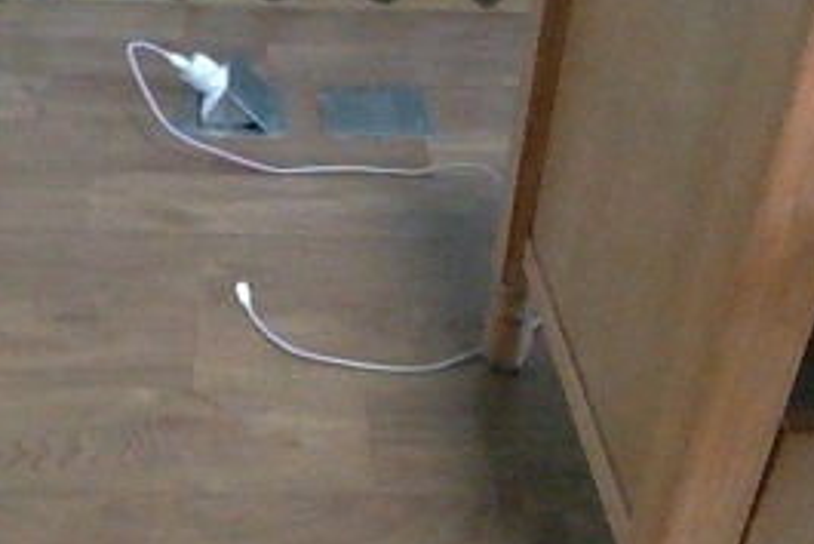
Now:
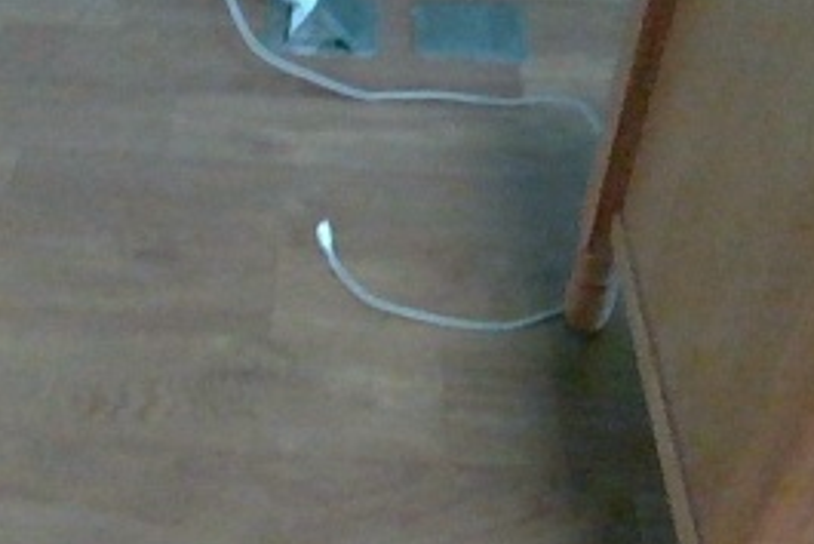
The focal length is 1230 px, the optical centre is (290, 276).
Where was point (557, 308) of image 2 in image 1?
[476, 349]
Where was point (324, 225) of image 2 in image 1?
[242, 285]
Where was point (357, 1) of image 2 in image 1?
[266, 89]
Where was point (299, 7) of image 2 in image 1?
[209, 94]
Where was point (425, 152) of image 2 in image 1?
[338, 218]
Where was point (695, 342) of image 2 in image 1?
[610, 325]
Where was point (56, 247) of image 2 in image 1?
out of view
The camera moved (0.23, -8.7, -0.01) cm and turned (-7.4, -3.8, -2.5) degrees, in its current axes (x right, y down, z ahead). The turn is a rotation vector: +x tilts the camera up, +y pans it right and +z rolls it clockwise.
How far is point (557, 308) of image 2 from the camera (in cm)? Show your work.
In image 1: (476, 349)
Lens distortion: small
Corrected for the turn = (476, 349) rotated by (7.4, 3.8, 2.5) degrees = (561, 200)
Parallax in y = 200 - 308 = -108 px
Pixels from centre = 200 - 276 = -76 px
Depth = (focal length · move down - pixels from centre · move ahead) / parallax = (1230 · (-8.7) - (-76) · (-0.01)) / (-108) = (-10701 - 0.76) / (-108) = -10701.76 / (-108) = 99.1 cm
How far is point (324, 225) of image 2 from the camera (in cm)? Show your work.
In image 1: (242, 285)
Lens distortion: small
Corrected for the turn = (242, 285) rotated by (7.4, 3.8, 2.5) degrees = (327, 125)
Parallax in y = 125 - 225 = -100 px
Pixels from centre = 125 - 276 = -151 px
Depth = (focal length · move down - pixels from centre · move ahead) / parallax = (1230 · (-8.7) - (-151) · (-0.01)) / (-100) = (-10701 - 1.51) / (-100) = -10702.51 / (-100) = 107.0 cm
